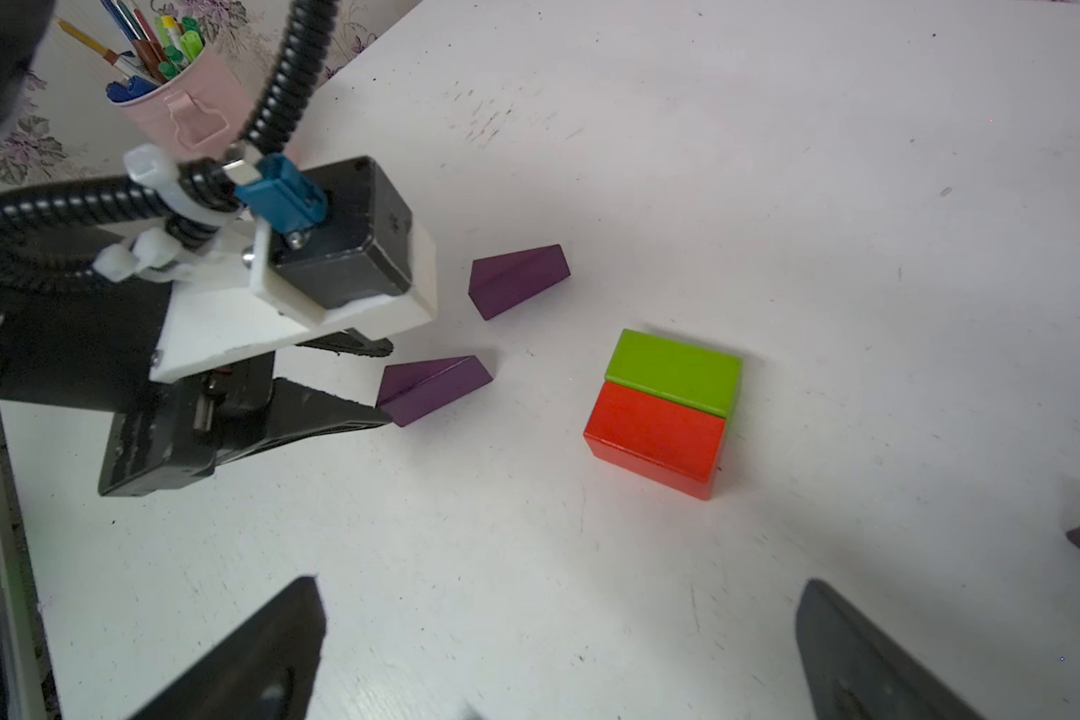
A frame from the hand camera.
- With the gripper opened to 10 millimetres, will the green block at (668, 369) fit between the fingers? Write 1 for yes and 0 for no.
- 0
